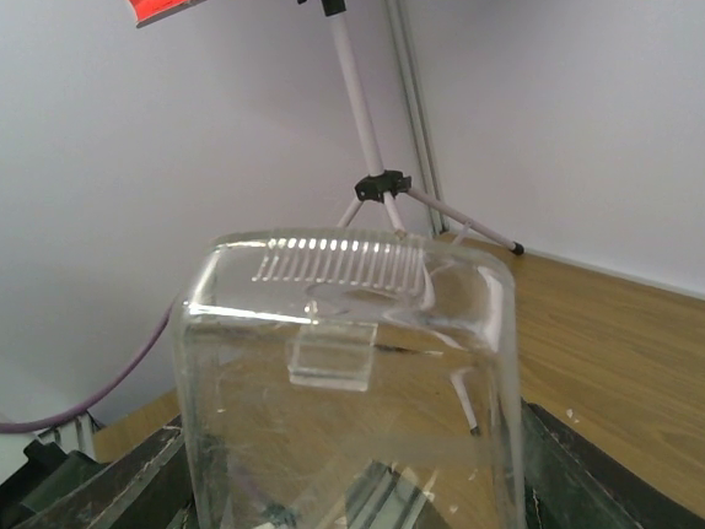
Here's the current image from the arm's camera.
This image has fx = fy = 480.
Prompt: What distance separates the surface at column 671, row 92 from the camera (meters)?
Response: 0.534

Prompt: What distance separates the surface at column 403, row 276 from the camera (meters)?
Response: 0.065

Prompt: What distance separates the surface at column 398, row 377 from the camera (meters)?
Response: 0.066

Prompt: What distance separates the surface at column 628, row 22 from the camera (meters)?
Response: 0.537

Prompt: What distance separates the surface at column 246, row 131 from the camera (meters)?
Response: 0.740

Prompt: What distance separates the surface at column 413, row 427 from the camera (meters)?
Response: 0.068

